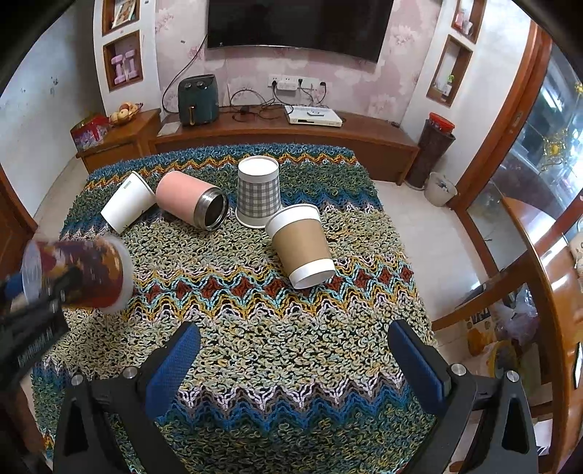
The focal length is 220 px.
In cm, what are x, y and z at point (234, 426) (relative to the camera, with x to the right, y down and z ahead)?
(-6.5, 17.8, 18.3)

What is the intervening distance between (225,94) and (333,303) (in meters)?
1.515

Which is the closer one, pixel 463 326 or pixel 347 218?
pixel 347 218

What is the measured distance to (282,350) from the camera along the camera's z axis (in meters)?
0.234

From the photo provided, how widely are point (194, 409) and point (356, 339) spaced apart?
8.11 inches

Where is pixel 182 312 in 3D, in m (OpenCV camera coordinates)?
(-0.135, 0.066, 0.239)

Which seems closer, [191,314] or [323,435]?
[323,435]

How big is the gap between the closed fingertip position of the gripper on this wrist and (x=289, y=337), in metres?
0.127

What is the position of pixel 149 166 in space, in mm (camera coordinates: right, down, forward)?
(-312, -195, 381)

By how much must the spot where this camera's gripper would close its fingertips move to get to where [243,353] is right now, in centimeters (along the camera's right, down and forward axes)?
(-5.7, 6.9, 9.9)

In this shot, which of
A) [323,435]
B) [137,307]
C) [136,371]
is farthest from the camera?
[137,307]

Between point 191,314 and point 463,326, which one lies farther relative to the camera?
point 463,326

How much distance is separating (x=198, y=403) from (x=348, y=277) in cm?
24.1

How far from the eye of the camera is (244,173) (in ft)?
0.847

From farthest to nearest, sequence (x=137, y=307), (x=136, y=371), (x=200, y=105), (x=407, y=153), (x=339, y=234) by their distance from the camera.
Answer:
(x=407, y=153)
(x=200, y=105)
(x=339, y=234)
(x=137, y=307)
(x=136, y=371)

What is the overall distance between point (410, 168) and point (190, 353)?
1.789 meters

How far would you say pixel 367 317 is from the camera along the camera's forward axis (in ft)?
0.878

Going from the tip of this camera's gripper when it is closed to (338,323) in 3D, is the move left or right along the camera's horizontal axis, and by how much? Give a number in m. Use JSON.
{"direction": "right", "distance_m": 0.051}

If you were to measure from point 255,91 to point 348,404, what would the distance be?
63.31 inches

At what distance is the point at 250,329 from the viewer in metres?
0.245

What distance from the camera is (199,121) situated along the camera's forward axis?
3.311 feet

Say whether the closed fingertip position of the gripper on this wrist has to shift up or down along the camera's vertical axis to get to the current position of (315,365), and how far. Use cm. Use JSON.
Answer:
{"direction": "down", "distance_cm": 8.3}

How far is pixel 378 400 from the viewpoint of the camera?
0.212 m

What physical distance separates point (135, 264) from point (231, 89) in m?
1.409

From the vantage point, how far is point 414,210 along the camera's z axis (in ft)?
4.664

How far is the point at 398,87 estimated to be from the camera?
1.164 metres

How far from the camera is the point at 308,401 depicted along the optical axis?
208 millimetres
